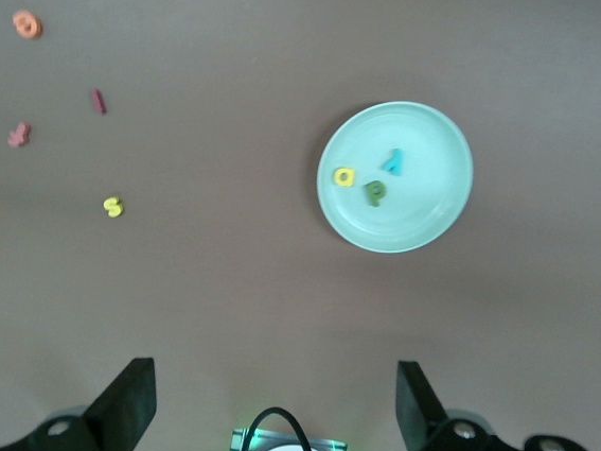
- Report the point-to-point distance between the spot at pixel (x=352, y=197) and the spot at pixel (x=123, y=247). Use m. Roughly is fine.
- ~0.33 m
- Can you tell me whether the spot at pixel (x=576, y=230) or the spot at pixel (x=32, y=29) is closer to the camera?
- The spot at pixel (x=32, y=29).
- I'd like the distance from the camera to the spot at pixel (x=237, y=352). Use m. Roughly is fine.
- Approximately 0.64 m.
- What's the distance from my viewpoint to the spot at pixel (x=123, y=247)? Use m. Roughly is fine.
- Around 0.58 m.
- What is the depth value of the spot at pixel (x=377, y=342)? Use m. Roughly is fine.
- Its depth is about 0.64 m.
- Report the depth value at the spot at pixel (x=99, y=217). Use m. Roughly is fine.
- I'd say 0.57 m.
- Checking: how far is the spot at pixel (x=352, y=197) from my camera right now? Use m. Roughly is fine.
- It's 0.55 m away.
